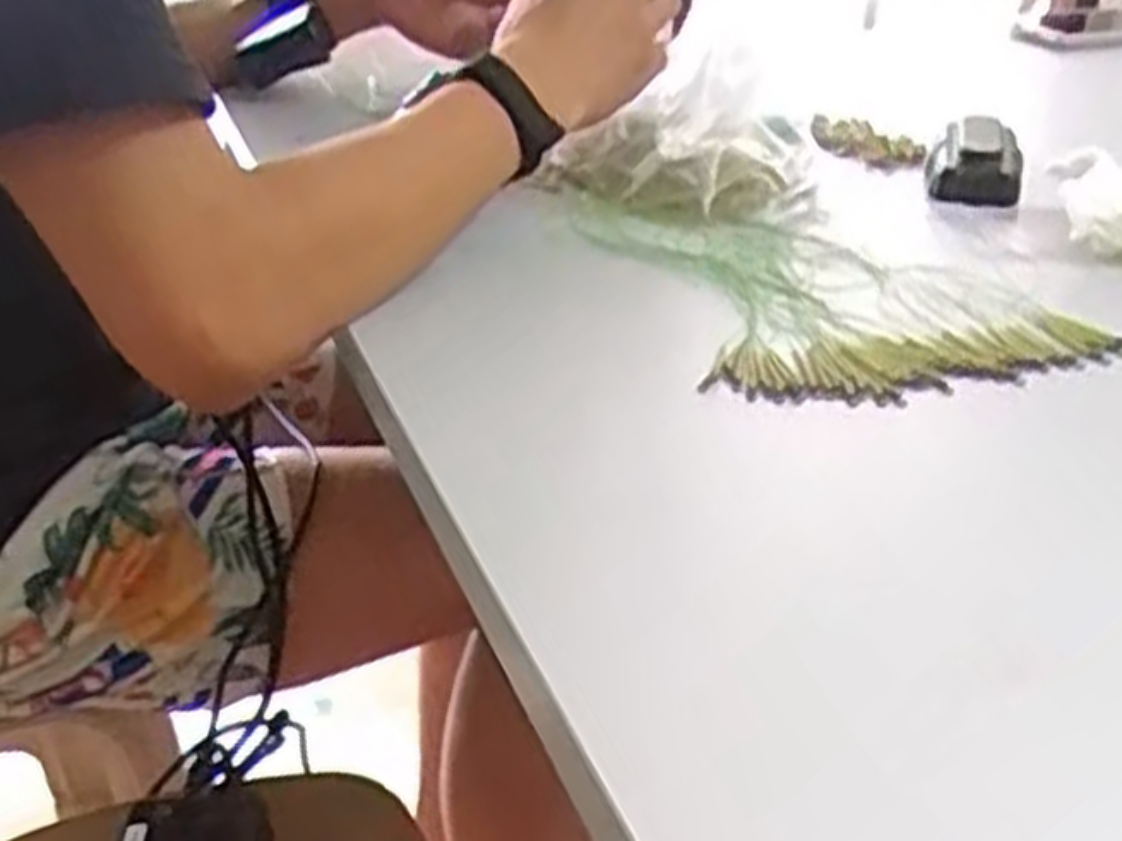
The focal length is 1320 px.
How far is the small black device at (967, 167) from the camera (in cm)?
78.3
